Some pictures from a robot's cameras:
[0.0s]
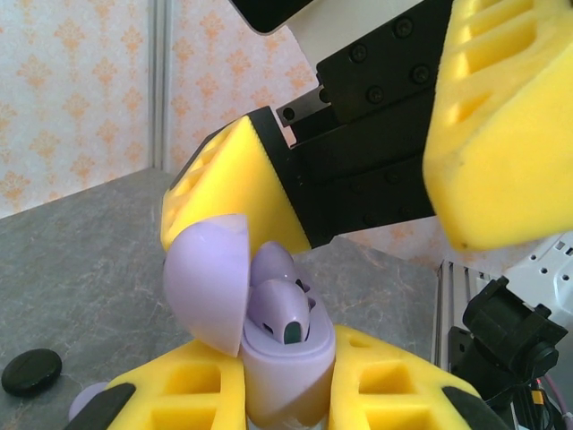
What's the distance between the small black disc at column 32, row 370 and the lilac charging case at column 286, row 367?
0.395 m
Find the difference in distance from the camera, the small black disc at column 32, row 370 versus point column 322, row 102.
0.202 m
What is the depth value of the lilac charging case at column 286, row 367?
0.064 m
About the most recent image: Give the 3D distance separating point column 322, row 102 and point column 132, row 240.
0.533 m
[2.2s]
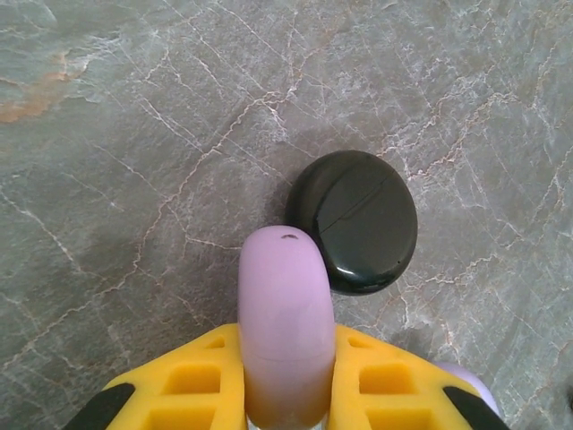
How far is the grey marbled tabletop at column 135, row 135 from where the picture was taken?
0.106 m
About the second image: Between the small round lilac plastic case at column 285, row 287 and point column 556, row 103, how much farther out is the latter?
0.145 m
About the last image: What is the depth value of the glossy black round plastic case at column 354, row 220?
0.111 m
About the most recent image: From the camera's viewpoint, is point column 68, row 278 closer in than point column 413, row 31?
yes
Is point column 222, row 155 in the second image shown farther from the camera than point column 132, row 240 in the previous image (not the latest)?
no
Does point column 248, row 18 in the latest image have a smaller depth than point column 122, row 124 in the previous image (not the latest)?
yes
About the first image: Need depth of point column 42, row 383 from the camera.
0.341 m
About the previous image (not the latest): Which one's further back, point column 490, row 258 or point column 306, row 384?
point column 490, row 258
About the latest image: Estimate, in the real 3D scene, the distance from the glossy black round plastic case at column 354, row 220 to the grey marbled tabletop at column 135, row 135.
0.072 m
